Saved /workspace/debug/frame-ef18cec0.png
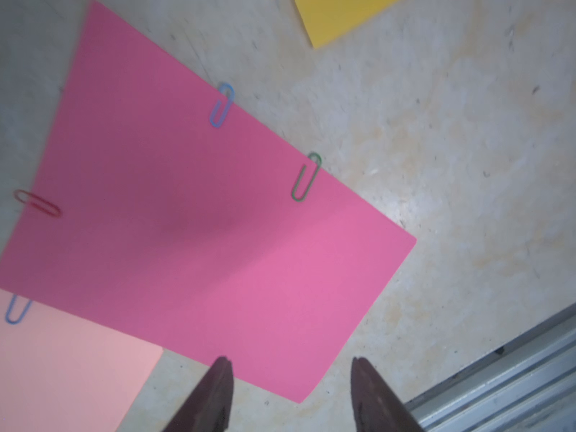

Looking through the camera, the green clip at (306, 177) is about 5.6 inches away.
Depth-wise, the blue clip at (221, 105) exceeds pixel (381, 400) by 2.3 inches.
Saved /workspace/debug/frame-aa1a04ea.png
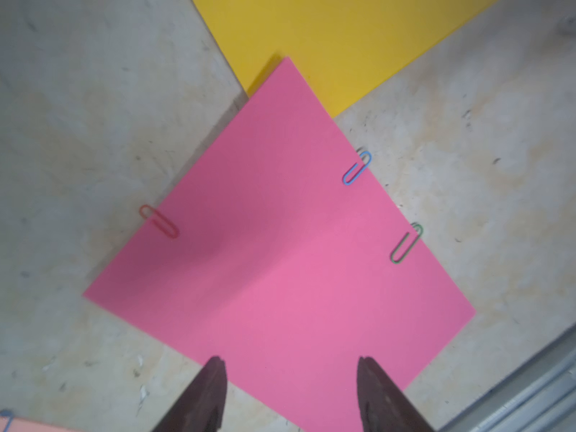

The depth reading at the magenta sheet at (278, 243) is 5.3 inches.
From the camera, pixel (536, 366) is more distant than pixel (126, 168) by 3.8 inches.
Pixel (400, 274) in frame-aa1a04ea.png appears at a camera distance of 6.1 inches.
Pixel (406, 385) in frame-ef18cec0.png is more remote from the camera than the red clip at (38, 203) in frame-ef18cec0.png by 2.5 inches.
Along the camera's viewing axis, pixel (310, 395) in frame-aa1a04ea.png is 6.3 inches out.
